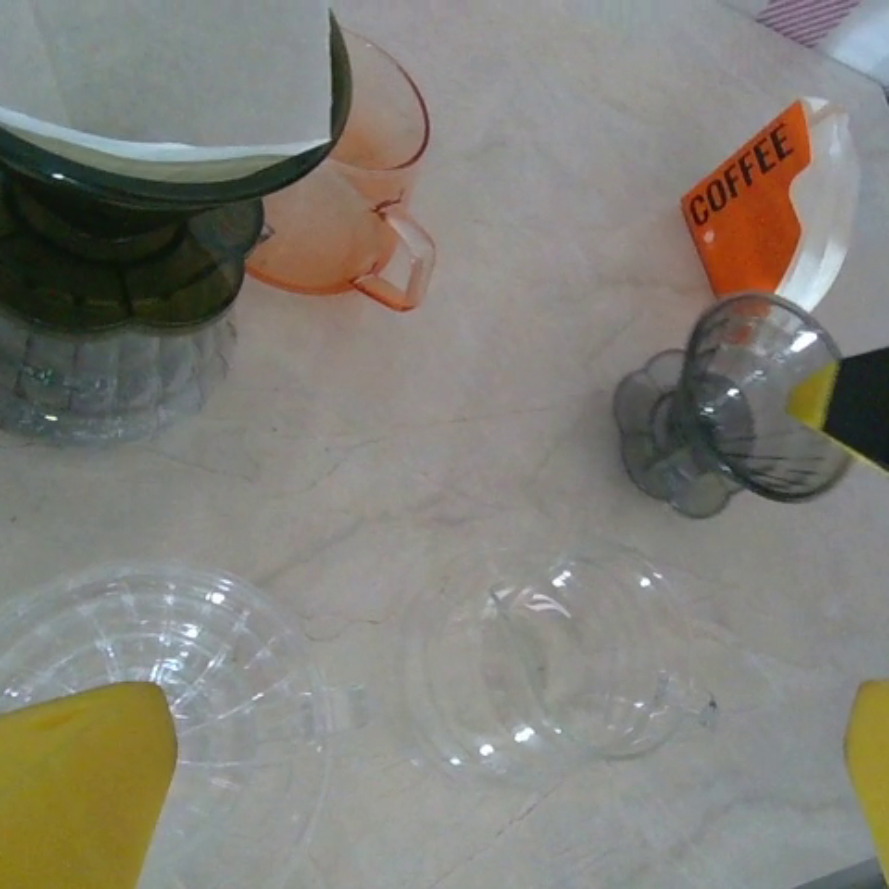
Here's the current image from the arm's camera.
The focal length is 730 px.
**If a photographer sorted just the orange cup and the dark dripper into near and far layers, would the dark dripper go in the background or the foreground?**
The foreground.

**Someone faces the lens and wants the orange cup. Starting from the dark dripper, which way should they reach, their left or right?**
Left.

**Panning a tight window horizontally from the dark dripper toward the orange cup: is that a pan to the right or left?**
Right.

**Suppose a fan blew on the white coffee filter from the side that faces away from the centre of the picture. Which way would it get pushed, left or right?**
Right.

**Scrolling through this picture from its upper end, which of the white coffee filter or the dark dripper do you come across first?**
The white coffee filter.

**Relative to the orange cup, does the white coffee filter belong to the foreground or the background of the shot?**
The foreground.

